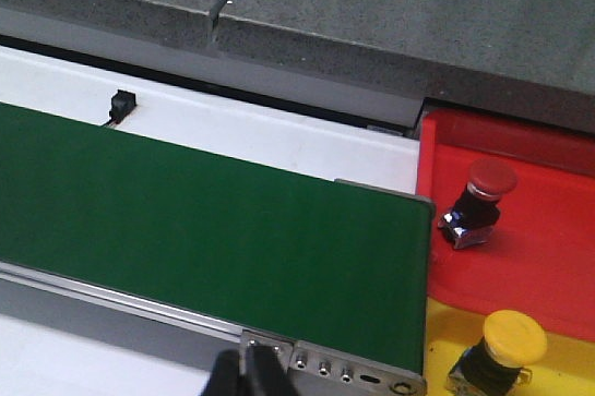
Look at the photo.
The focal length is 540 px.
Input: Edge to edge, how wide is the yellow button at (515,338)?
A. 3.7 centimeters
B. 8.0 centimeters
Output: A.
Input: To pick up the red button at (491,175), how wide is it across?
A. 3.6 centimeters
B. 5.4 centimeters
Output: A.
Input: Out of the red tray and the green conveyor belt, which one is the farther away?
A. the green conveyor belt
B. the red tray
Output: B.
